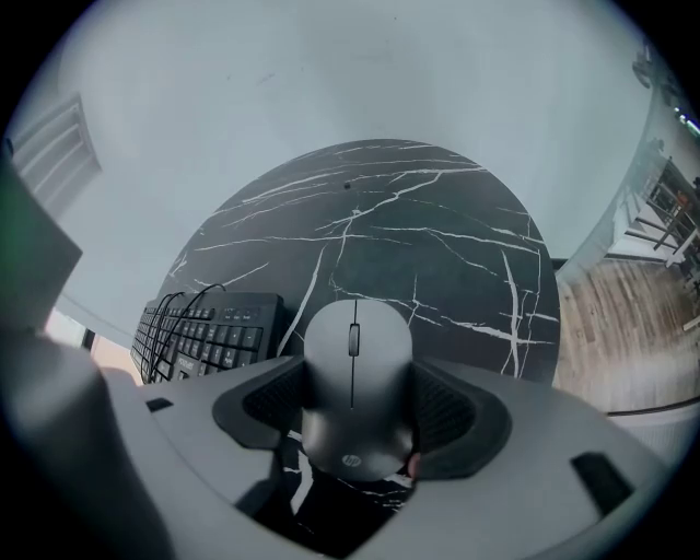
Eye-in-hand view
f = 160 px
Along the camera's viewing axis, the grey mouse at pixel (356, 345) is 8 centimetres out.
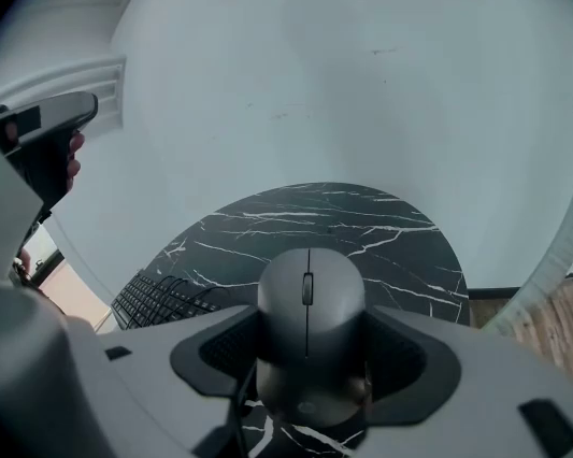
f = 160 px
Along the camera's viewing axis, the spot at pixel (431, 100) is 29 centimetres out.
